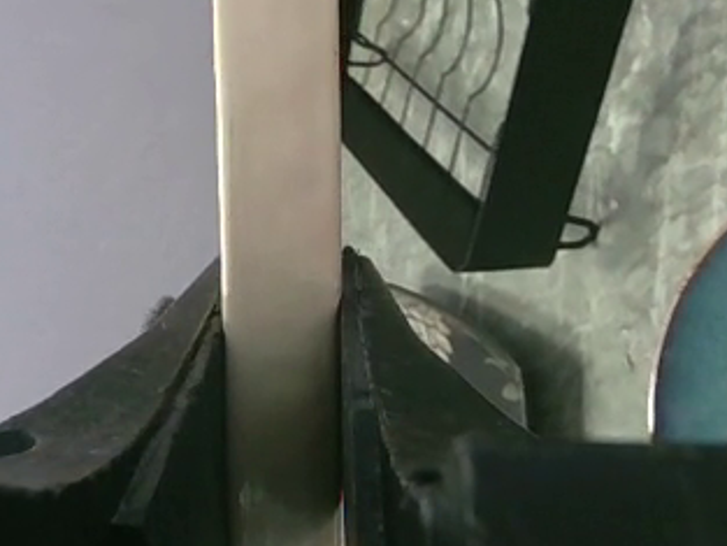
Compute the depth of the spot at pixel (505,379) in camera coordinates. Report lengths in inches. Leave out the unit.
20.1
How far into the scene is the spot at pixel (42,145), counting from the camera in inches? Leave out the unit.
35.1
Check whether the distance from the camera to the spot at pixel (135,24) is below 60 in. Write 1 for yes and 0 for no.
1
